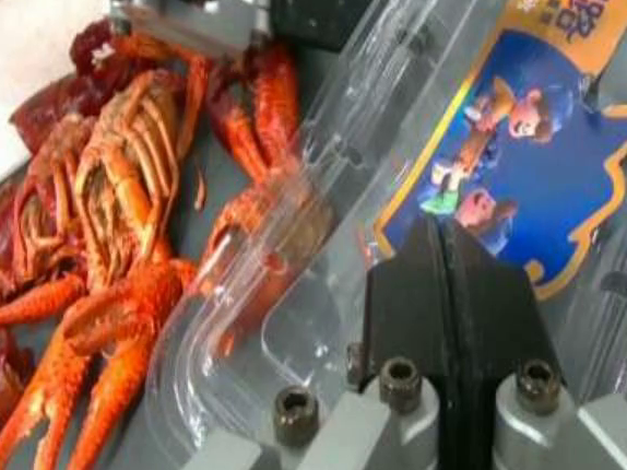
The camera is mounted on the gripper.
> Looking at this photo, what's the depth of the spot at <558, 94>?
13.4 cm.
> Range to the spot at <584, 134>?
12.8 cm.
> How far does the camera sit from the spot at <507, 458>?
8.3 cm.
